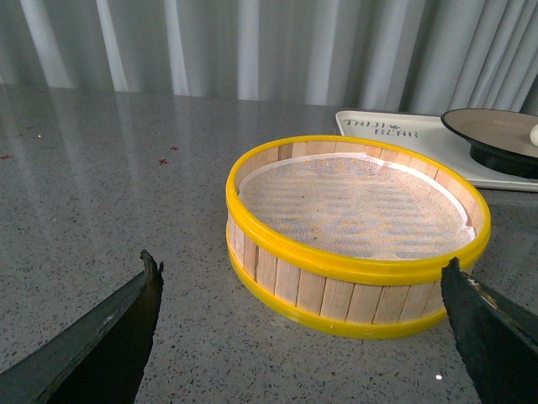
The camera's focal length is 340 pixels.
Taking the steamer basket near (334, 294) as the starting point, is the plate near (496, 134) up or down in the frame?
A) up B) down
A) up
Where is the steamer basket near (334, 294) relative to the plate near (496, 134) in the image, left or right?
A) right B) left
B) left
Is the width of the steamer basket near (334, 294) too great for fingers that open to 30 centimetres?
A) Yes B) No
B) No
Would carrying the plate near (496, 134) to the steamer basket near (334, 294) move it farther from the camera or closer to the camera?
A) closer B) farther
A) closer
